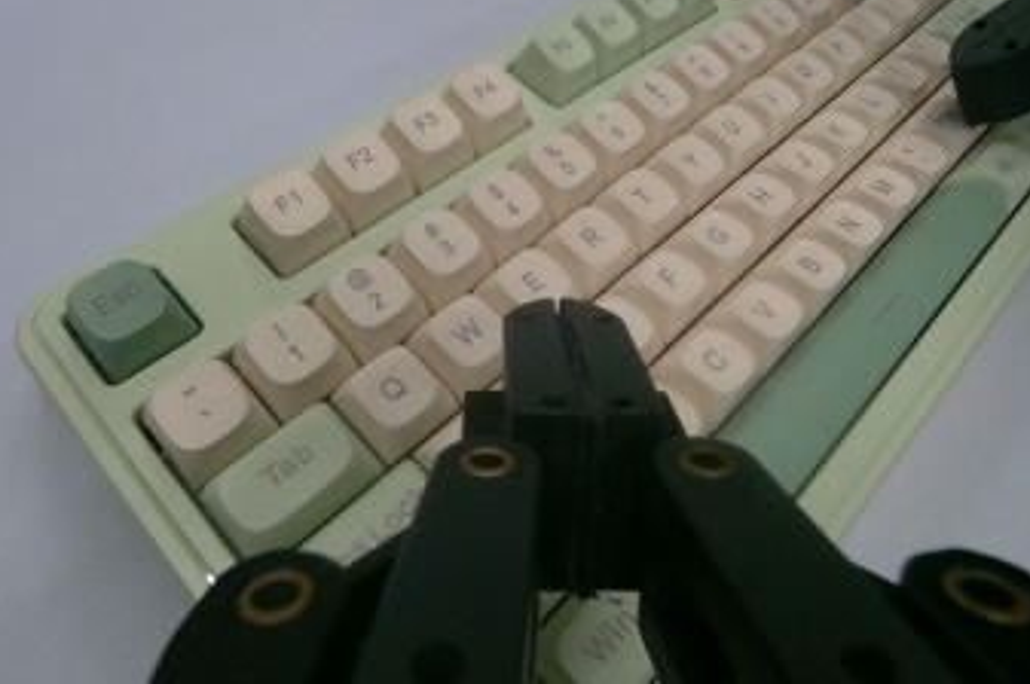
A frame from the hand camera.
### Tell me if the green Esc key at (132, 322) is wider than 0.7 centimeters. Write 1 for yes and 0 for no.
1

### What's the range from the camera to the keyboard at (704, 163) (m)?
0.165 meters

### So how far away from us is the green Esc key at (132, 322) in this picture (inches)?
4.8 inches

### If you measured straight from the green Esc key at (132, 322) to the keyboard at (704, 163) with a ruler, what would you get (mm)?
133 millimeters

